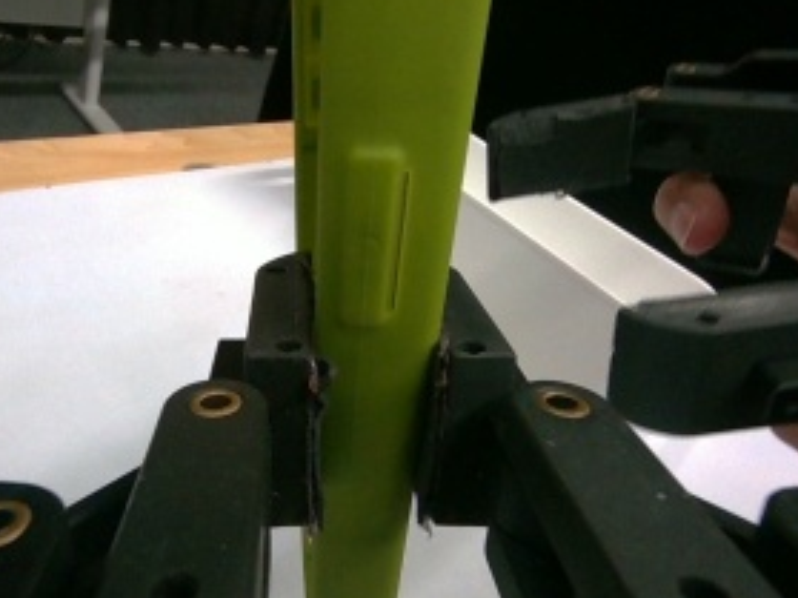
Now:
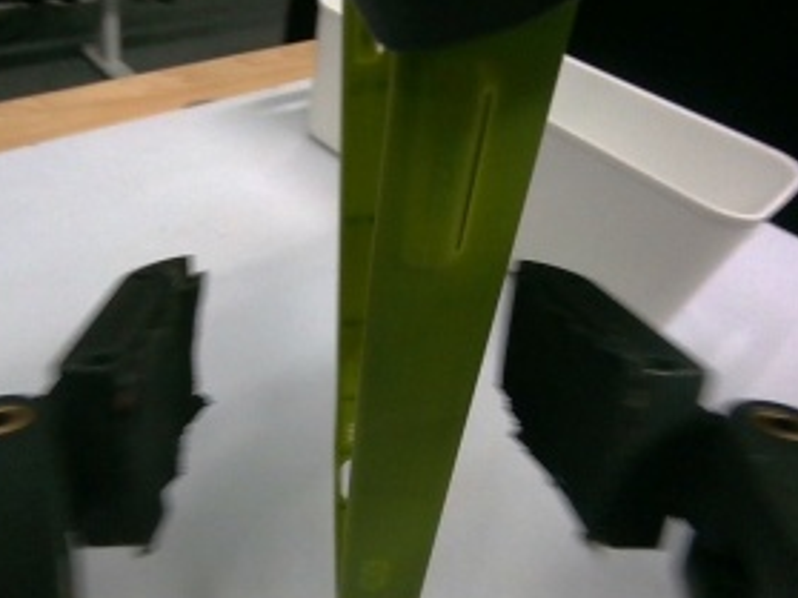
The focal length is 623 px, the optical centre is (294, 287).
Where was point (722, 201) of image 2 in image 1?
hidden
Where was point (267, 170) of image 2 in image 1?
[261, 237]
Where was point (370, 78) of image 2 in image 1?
moved
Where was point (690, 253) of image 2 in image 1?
hidden
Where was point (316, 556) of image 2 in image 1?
[296, 593]
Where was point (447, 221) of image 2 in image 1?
moved
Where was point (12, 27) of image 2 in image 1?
out of view
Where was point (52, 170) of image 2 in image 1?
[65, 212]
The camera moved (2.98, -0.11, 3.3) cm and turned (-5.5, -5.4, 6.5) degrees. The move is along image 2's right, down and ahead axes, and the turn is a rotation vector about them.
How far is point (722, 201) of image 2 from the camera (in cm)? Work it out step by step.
In image 1: hidden, so can't triangulate
Estimated depth ≈ 33.5 cm
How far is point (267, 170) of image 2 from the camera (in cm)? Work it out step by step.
In image 1: (261, 237)
Lens distortion: small
Corrected for the turn = (261, 237) rotated by (5.5, 5.4, -6.5) degrees = (311, 177)
Parallax in x = 311 - 267 = 44 px
Pixels from centre = 311 - 294 = 17 px
Depth = (focal length × move right - pixels from centre × move ahead) / parallax = (623 × 2.98 - 17 × 3.3) / 44 = (1856.54 - 56.1) / 44 = 1800.44 / 44 = 40.9 cm
